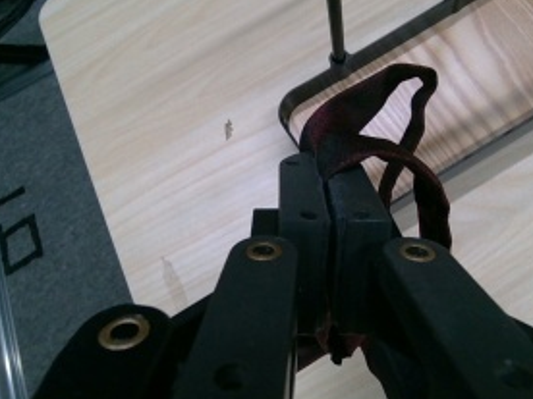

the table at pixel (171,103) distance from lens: 329mm
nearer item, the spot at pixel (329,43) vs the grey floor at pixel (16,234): The spot at pixel (329,43)
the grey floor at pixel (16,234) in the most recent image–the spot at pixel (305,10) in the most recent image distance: 1055mm
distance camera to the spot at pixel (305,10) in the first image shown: 323mm
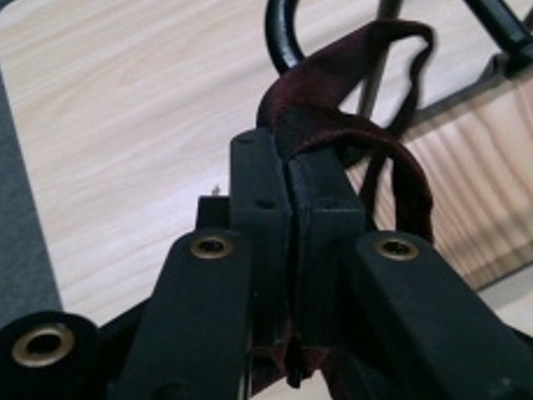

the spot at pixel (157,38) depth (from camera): 354mm
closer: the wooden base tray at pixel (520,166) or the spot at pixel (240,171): The spot at pixel (240,171)
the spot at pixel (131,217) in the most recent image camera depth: 315mm
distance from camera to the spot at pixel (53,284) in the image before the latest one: 1036mm
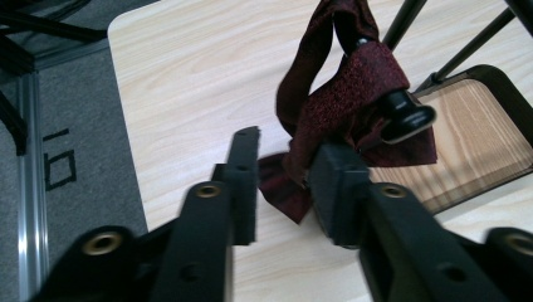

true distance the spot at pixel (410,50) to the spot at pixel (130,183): 905mm
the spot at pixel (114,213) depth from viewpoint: 892mm
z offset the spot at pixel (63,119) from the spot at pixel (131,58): 707mm
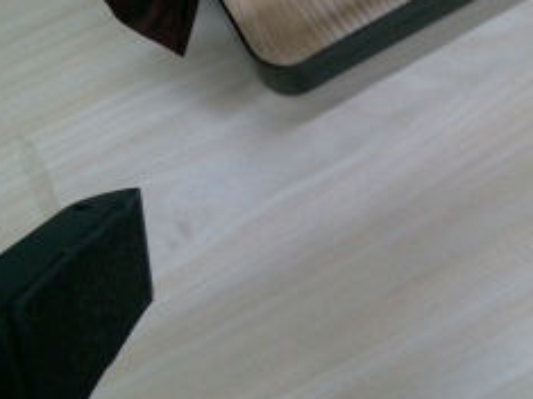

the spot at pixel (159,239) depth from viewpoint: 240mm
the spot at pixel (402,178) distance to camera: 226mm
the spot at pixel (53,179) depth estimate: 257mm
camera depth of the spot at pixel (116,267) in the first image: 1000mm
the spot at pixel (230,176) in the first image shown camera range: 299mm
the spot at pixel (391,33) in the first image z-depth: 272mm
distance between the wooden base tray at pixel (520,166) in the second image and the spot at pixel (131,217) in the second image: 231mm
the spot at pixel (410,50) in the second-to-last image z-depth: 285mm
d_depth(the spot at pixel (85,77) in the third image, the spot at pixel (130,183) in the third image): 150mm
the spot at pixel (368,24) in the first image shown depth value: 306mm
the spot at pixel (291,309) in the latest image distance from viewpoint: 222mm
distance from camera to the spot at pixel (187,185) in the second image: 317mm
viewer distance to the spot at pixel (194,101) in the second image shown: 335mm
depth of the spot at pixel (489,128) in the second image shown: 297mm
